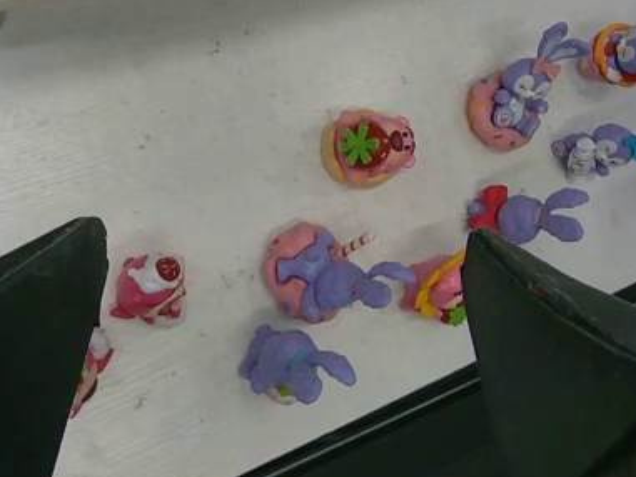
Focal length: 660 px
[request] Gust hitting the purple-blue bunny at (613, 145) on its outward-facing side: would it move left or right in the photo?
A) right B) left
[reply] B
[request] With columns numbered from the left edge, is the column shift that would bring the purple-blue bunny at (613, 145) to the centre negative or positive?
A) positive B) negative
[reply] B
[request] Were the photo reflected across its vertical midline, where would the purple bunny at (528, 79) end up, left or right?
A) right B) left
[reply] B
